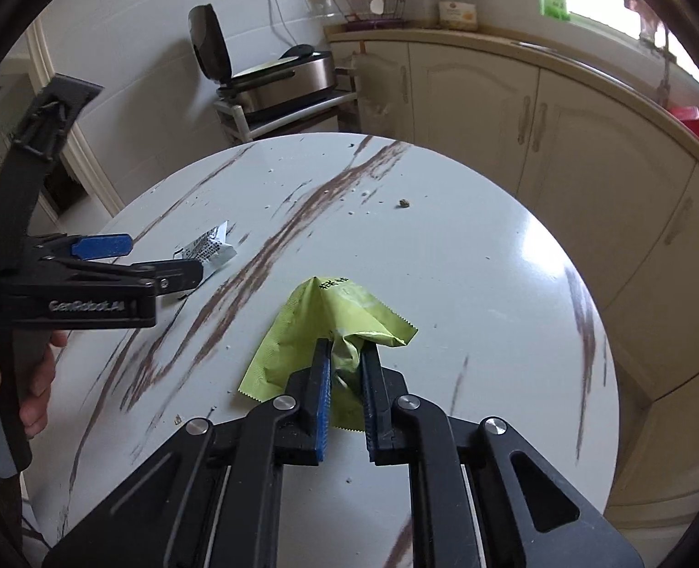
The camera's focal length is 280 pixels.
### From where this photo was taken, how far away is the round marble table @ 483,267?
152 mm

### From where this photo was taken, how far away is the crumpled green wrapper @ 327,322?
114 mm

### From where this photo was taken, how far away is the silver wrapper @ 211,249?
175 mm

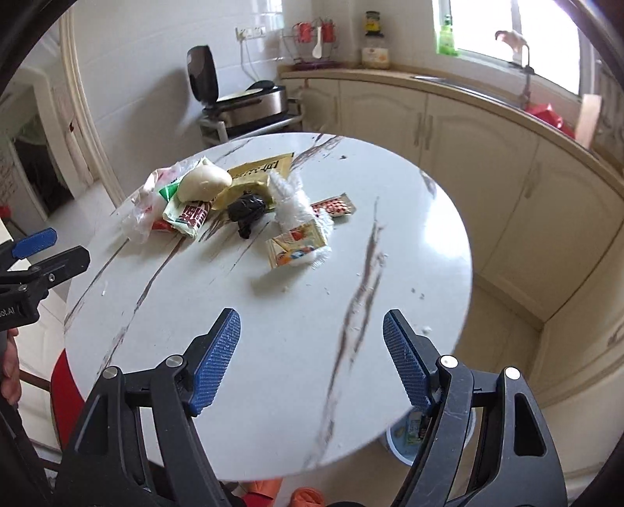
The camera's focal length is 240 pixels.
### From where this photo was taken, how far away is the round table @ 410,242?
210 mm

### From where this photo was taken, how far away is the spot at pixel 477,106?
500 mm

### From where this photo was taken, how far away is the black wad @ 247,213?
220 mm

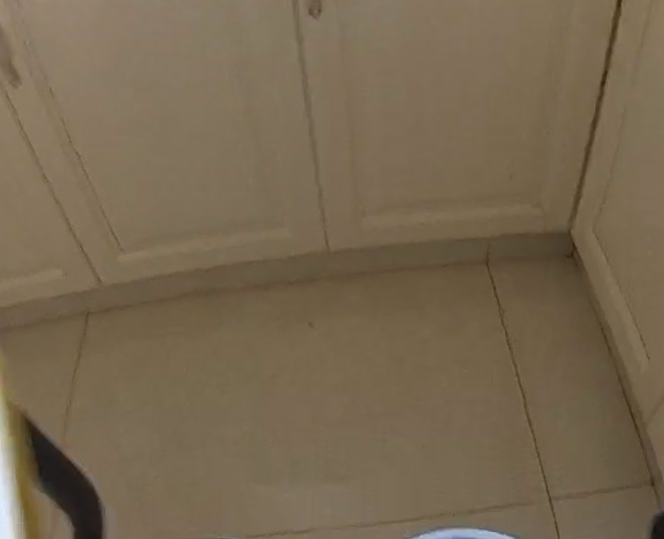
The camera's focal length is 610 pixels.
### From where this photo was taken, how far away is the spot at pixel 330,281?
1120 mm

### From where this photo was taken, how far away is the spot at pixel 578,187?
977 mm

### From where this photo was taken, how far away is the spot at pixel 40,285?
1051 mm

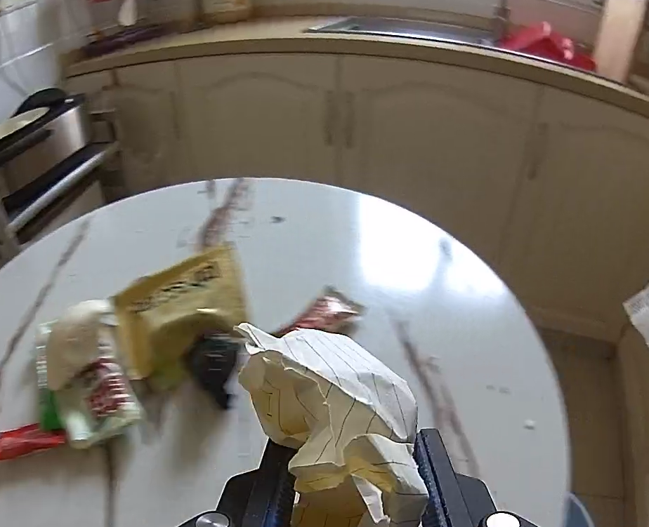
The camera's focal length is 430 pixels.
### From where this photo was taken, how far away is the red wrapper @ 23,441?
233 mm

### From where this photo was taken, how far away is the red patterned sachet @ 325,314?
330 mm

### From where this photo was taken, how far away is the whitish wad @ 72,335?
259 mm

